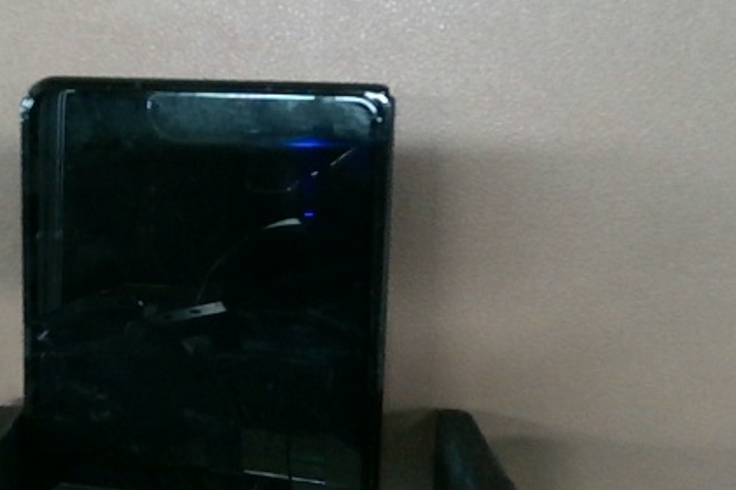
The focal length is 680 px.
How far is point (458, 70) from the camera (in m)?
0.13
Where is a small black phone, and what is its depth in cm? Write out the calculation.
Position in the image: (207, 219)
Endpoints: (25, 328), (383, 328)
Apparent size = 383 - 25 = 358 px
Physical size ≈ 6.9 cm
Distance from the camera = focal length × physical size / apparent size = 680 × 6.9 / 358 = 13.1 cm
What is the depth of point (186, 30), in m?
0.13
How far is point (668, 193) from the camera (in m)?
0.13
